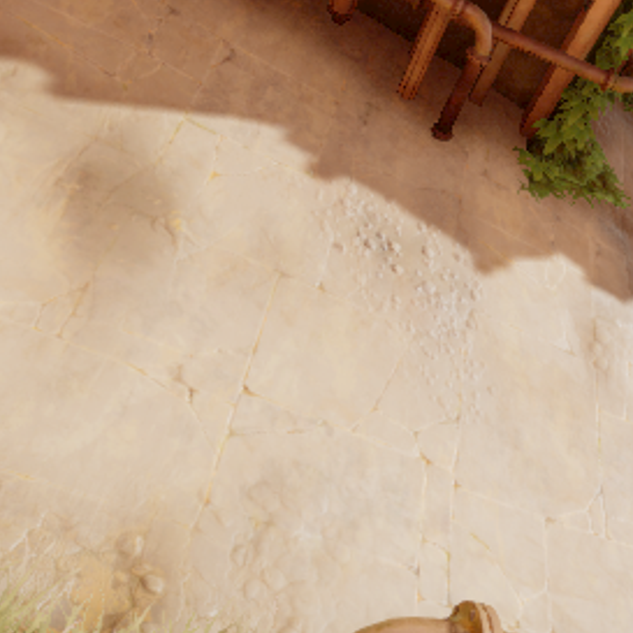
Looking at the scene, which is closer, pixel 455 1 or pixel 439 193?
pixel 455 1

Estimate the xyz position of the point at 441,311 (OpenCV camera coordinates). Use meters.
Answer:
(1.10, -0.05, 6.30)

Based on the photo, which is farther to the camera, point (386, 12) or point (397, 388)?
point (386, 12)

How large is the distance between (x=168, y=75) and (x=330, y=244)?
1.99 meters

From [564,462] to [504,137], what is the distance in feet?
11.7

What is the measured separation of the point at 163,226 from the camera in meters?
5.69

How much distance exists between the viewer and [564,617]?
5.16 m

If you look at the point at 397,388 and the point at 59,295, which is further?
the point at 397,388

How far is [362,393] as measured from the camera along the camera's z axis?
5605 mm

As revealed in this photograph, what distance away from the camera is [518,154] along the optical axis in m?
7.67

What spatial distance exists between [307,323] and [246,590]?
1.96 meters

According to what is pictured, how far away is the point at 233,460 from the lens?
4.92 metres

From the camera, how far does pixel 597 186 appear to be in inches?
311

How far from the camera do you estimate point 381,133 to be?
7.09 m

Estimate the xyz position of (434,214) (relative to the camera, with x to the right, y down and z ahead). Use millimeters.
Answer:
(1126, -966, 6818)

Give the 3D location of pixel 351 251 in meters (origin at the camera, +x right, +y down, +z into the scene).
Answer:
(0.32, -0.56, 6.24)

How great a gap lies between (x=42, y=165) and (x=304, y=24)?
2.98 meters

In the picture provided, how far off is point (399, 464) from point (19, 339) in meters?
2.54

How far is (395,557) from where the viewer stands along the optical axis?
4.96m

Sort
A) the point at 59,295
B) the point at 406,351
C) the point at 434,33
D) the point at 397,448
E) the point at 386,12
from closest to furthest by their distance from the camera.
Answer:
the point at 59,295, the point at 397,448, the point at 406,351, the point at 434,33, the point at 386,12

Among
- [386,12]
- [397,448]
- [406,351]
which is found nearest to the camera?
[397,448]

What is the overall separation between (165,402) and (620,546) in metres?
3.61

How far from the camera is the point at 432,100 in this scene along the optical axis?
7459 millimetres
